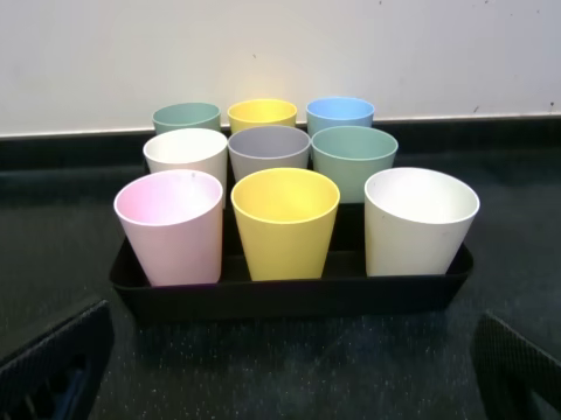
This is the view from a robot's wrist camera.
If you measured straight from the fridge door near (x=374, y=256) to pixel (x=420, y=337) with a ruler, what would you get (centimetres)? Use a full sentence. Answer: I'd need a view that shows the fridge door, and this one doesn't.
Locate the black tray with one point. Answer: (x=292, y=296)
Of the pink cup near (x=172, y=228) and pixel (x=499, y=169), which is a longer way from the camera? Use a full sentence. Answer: From the camera's viewpoint, the farther of the pink cup near (x=172, y=228) and pixel (x=499, y=169) is pixel (x=499, y=169).
